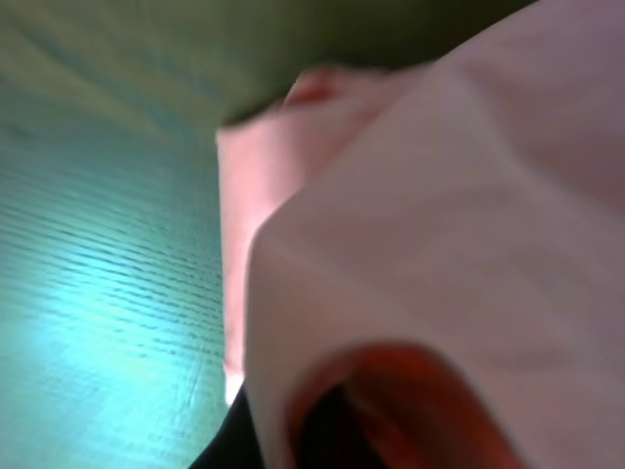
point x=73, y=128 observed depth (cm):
16.1
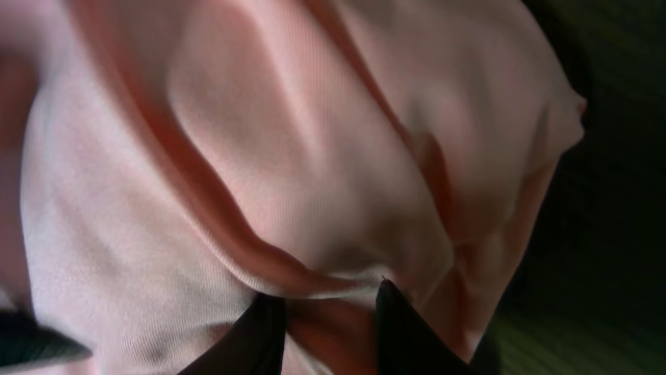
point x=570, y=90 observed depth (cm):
7.5
